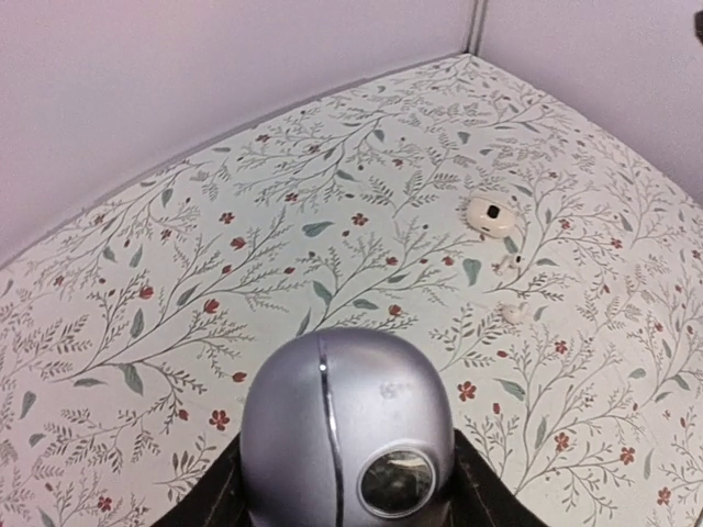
Relative to the camera, the spot at pixel (149, 127) sits at a depth of 41.8cm.
In this photo, of the spot at pixel (305, 108) and the spot at pixel (56, 171), the one closer to the camera is the spot at pixel (56, 171).
The extra depth of the spot at pixel (313, 104) over the spot at pixel (425, 408) is 45.4cm.
The Euclidean distance from the spot at pixel (137, 138) to the spot at pixel (313, 104) measures 25.7cm.
